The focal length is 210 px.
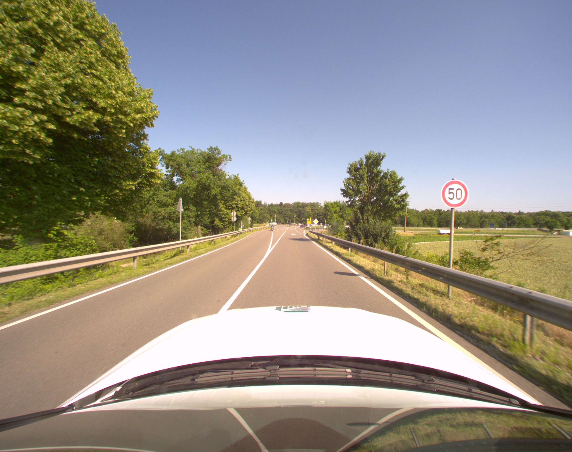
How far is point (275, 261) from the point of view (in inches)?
359

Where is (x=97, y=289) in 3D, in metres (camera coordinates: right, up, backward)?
(-4.75, -1.56, -5.28)

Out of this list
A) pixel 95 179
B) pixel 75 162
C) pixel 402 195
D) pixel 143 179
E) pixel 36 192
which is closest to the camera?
pixel 36 192

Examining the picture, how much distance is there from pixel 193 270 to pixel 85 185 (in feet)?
17.5

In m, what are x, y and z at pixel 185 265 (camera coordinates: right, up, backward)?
(-4.17, -1.58, -8.49)

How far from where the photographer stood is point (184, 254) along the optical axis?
10996 millimetres

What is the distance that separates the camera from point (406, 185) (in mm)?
14633

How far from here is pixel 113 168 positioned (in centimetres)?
845

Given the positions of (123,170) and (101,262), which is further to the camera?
(123,170)

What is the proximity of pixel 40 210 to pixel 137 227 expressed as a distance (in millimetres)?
18021

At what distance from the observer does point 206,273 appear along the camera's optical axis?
6923 mm

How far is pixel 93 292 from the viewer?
4.97 m

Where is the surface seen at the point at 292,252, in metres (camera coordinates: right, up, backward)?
(0.15, -1.55, -12.02)

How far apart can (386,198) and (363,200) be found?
2.15 metres

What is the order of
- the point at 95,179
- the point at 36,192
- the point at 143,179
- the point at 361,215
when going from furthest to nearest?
1. the point at 361,215
2. the point at 143,179
3. the point at 95,179
4. the point at 36,192

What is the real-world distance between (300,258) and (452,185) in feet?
21.0

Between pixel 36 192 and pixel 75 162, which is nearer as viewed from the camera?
pixel 36 192

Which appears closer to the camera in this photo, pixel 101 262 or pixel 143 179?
pixel 101 262

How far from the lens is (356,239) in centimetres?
1522

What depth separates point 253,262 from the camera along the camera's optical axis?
348 inches

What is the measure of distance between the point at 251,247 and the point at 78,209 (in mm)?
9235

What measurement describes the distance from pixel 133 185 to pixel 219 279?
616 centimetres

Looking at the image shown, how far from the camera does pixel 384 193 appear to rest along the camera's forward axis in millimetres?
16346
